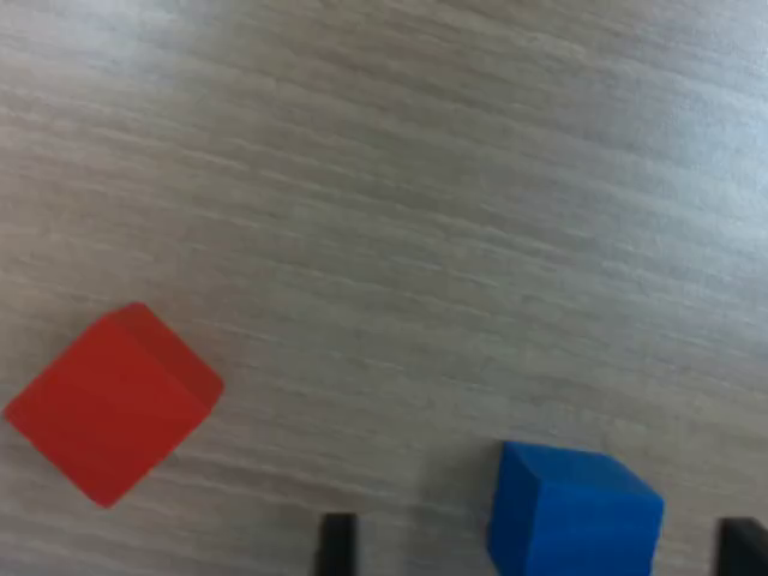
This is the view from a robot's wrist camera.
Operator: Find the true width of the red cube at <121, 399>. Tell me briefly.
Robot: Just about 3.3 centimeters.
